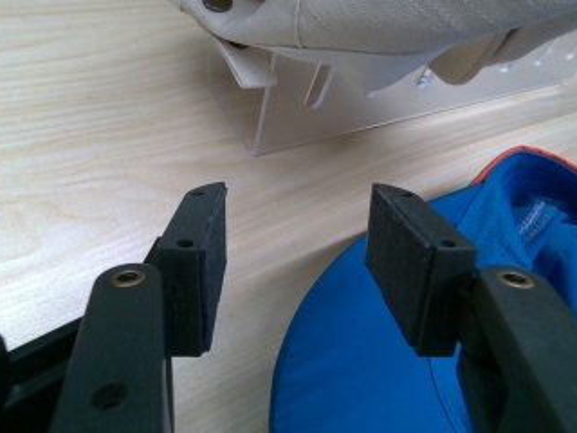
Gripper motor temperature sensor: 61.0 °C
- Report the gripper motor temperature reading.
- The gripper motor temperature reads 61.0 °C.
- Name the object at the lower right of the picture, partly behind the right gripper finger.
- It is a blue cap with its brim facing the camera.
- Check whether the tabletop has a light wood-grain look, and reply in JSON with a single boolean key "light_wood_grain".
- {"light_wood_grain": true}
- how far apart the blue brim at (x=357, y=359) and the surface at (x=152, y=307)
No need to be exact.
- approximately 96 mm
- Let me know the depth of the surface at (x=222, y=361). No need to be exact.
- approximately 145 mm
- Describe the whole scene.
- Two black gripper fingers are held open above a pale wood-grain surface. A blue cap with some red-orange edging lies at the lower right, partly behind the right finger. At the top, a beige fabric item rests on a clear plastic stand with slots in it.
